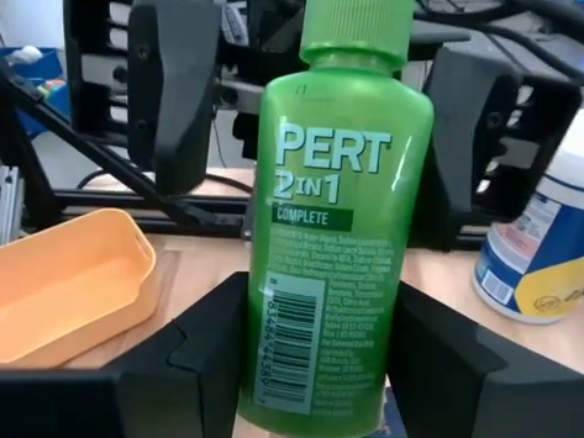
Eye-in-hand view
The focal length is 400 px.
Assess if the surface at 231,262 is at a larger distance from the camera than the small bright green bottle at pixel 340,209.
[A] Yes
[B] No
Answer:
A
What's the distance to the surface at 269,200 from the camera position?
[A] 3 in
[B] 16 in
[C] 7 in
[D] 2 in
Answer:
A
Is it the surface at 520,307 or the surface at 343,17 that's closer to the camera?
[A] the surface at 520,307
[B] the surface at 343,17
Answer:
B
What's the camera depth reading for the surface at 300,276?
[A] 3 in
[B] 2 in
Answer:
A
depth check: the surface at 248,299 vs the surface at 206,253, which is farther
[A] the surface at 206,253
[B] the surface at 248,299
Answer:
A
